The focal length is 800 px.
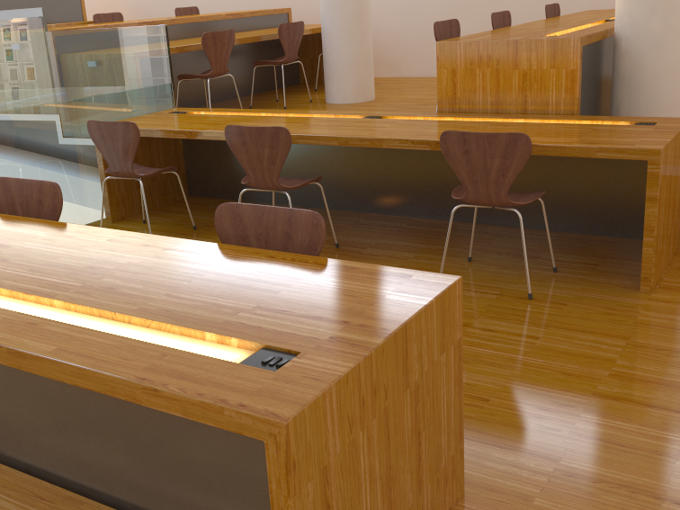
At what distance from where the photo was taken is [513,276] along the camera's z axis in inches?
143

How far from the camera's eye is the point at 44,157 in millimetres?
4575

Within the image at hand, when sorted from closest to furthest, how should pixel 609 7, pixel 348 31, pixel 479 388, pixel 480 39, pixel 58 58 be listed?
pixel 479 388
pixel 480 39
pixel 58 58
pixel 348 31
pixel 609 7

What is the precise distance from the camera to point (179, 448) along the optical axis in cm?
149

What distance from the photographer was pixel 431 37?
322 inches

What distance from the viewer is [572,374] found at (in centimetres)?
271

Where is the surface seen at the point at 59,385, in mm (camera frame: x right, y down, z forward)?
(-577, 269, 1623)

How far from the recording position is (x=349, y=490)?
154 centimetres

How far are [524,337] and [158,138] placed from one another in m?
3.06

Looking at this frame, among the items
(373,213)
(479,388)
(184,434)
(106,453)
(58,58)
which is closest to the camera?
(184,434)

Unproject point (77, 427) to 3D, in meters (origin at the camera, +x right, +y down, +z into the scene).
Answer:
(-0.54, 0.36, 1.63)

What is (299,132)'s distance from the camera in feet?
13.3

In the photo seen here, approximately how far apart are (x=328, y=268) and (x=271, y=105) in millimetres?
5097

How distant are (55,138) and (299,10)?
485 centimetres

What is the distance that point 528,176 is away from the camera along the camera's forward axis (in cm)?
422

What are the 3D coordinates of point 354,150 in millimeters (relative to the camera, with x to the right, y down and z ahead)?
(87, -616, 4705)

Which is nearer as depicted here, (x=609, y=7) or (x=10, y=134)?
(x=10, y=134)

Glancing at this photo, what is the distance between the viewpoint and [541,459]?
2245 millimetres

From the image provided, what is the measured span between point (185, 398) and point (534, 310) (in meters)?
2.11

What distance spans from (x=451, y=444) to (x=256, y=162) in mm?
2176

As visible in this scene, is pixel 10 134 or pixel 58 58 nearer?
pixel 10 134

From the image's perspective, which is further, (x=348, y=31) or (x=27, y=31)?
(x=348, y=31)

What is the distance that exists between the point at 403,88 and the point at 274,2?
7.78 ft
